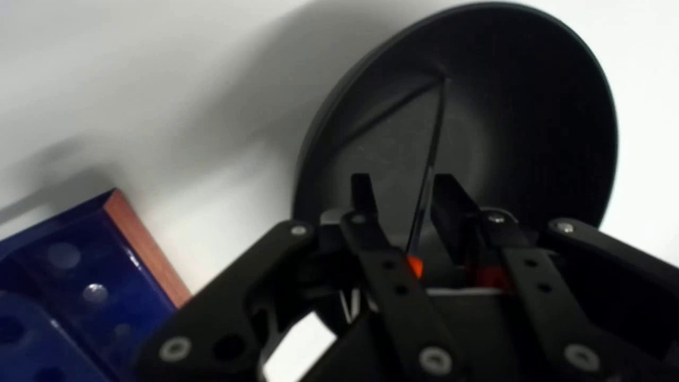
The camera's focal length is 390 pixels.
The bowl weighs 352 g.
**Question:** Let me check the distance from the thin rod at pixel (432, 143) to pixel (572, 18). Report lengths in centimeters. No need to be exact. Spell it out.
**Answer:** sixteen centimetres

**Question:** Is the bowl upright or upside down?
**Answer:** The bowl is upright, with its open side facing up.

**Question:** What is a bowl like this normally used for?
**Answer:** It is normally used for holding food or other small items.

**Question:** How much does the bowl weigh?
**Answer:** 352 g

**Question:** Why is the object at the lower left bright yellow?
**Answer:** It isn't yellow; it's dark blue.

